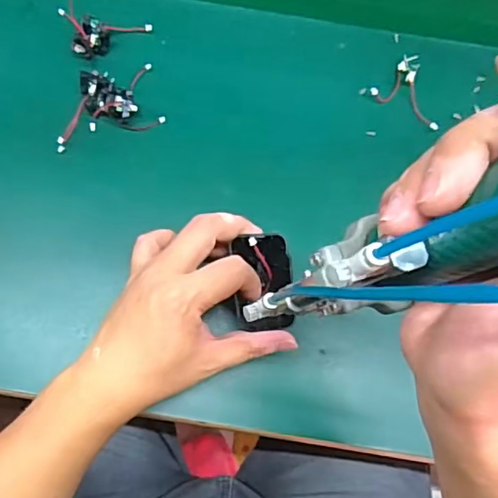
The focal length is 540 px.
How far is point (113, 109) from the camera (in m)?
0.42
